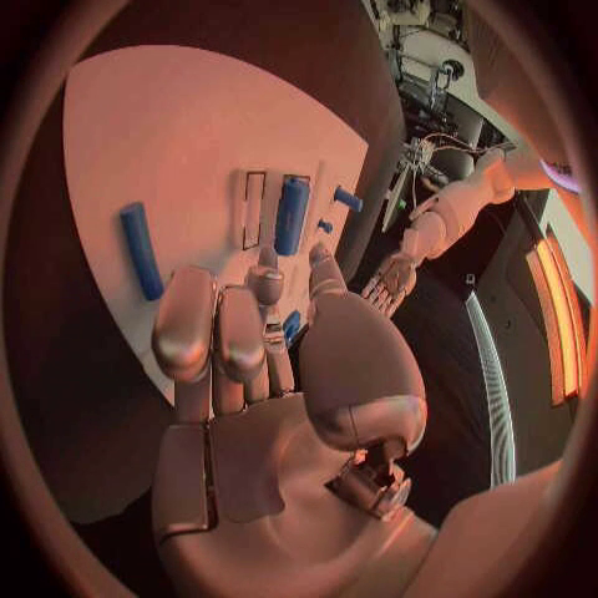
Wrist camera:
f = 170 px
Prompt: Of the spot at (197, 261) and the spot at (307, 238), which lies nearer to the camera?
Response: The spot at (197, 261).

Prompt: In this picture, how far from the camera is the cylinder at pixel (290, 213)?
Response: About 149 mm.

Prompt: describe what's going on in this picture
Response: a robot hand is reaching over a pale table with several blue pieces on it, and its fingertips are near one of them. another robot arm with an open hand is off to the right, and there's some cluttered equipment with wires in the background. the view is round with dark edges and has a reddish tint.

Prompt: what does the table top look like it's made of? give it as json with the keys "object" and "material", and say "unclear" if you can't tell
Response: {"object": "table top", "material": "unclear"}

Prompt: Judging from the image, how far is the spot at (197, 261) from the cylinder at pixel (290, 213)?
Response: About 89 mm.

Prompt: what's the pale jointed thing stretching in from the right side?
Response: it's a robot arm with a humanlike hand on the end.

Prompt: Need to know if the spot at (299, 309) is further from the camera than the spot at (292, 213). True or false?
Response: True.

